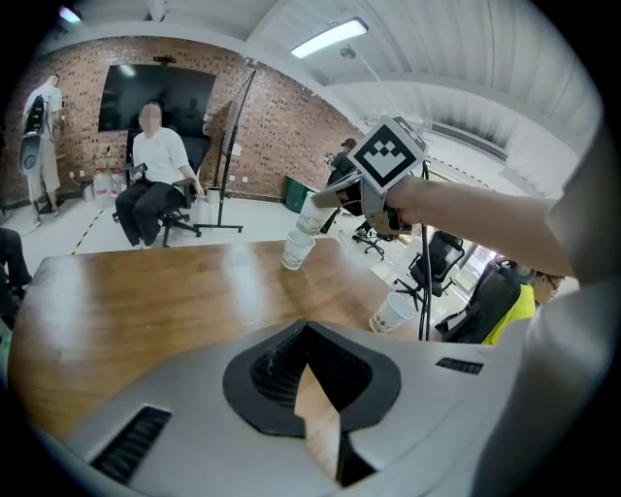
What is the depth value of the held cup at (310,217) (centimetres)? Tell me briefly.
Answer: Its depth is about 29.4 centimeters.
What is the depth value of the standing cup at (294,250) (centimetres)? Tell me briefly.
Answer: Its depth is about 36.1 centimeters.
What is the depth value of the spot at (268,159) (centimetres)? Tell me briefly.
Answer: Its depth is about 245.4 centimeters.
